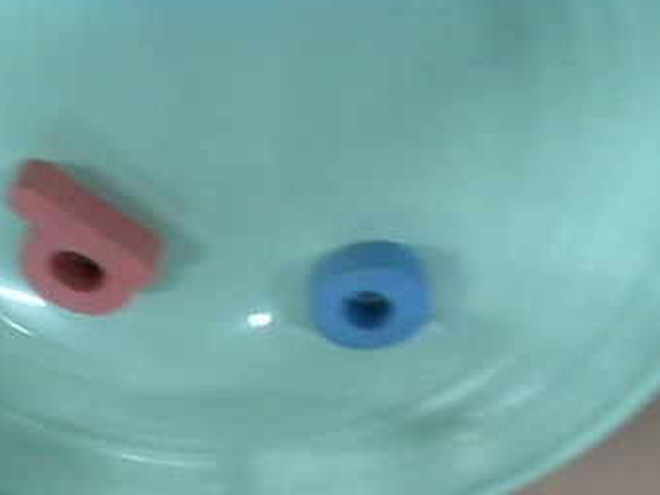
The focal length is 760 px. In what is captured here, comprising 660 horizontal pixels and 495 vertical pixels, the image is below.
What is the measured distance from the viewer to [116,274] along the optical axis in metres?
0.152

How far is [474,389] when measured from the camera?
0.169 m

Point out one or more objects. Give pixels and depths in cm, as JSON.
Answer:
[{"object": "green plate", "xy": [209, 71], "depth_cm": 13.0}]

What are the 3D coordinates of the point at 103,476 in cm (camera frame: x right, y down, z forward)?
(-5.9, 5.9, 18.8)

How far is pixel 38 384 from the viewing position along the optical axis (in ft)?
0.588

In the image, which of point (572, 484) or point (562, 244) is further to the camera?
point (572, 484)

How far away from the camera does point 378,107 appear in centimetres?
13.4

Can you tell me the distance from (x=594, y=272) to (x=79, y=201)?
9.8 cm

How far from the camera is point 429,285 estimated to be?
6.24 inches

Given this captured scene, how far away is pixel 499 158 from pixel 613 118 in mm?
19

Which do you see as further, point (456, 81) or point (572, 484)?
point (572, 484)

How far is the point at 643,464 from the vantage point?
208 millimetres

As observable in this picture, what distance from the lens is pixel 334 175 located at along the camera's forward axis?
0.143m

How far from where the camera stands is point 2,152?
140mm

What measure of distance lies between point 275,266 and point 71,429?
0.244 ft

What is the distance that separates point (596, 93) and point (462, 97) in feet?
0.067

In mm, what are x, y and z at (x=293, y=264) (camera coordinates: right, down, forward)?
(-8, 4, 157)
